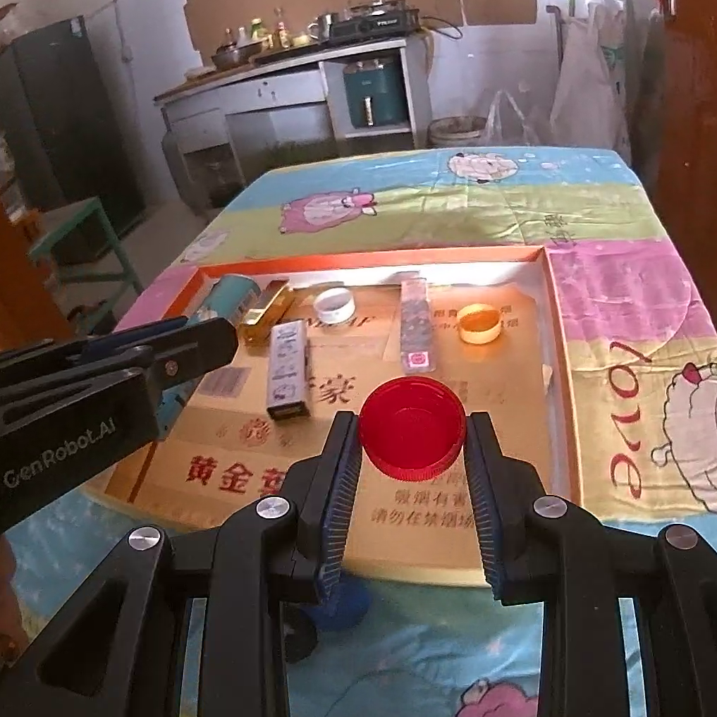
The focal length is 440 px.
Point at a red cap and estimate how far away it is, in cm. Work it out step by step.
Pixel: (414, 421)
Edge pixels: (412, 376), (412, 481)
Apparent size = 481 - 376 = 105 px
True size ≈ 3.1 cm
Depth = focal length × true size / apparent size = 440 × 3.1 / 105 = 13.0 cm
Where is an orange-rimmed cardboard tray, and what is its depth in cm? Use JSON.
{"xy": [225, 453], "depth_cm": 24.0}
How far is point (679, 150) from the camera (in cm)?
76.7
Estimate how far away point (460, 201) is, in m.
0.451
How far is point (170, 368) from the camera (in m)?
0.127
